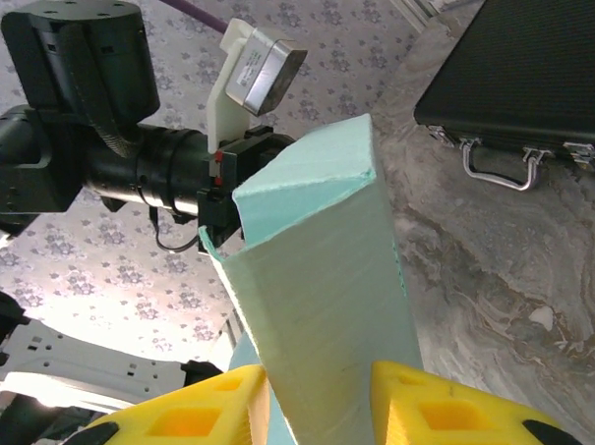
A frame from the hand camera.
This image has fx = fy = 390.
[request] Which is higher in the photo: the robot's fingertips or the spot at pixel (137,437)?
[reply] the robot's fingertips
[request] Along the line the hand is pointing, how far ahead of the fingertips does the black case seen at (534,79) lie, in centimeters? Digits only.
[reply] 33.1
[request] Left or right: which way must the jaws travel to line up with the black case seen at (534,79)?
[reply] right
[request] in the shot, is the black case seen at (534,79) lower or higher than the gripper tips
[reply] higher
